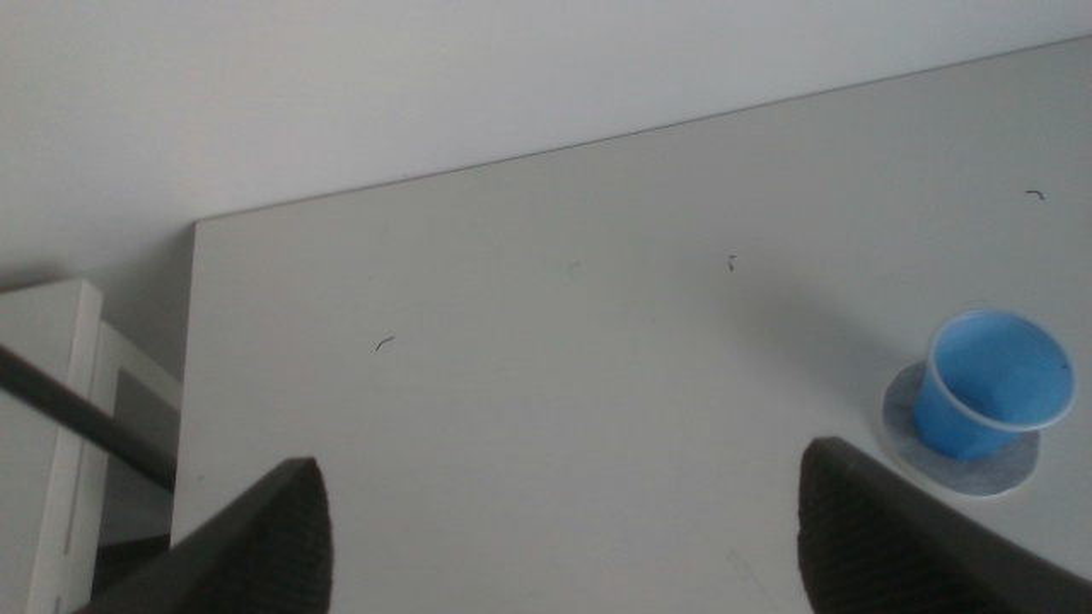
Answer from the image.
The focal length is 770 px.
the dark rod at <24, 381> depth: 431 millimeters
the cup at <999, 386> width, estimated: 87 millimeters
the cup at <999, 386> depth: 438 millimeters
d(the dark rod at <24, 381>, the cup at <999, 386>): 545 millimeters
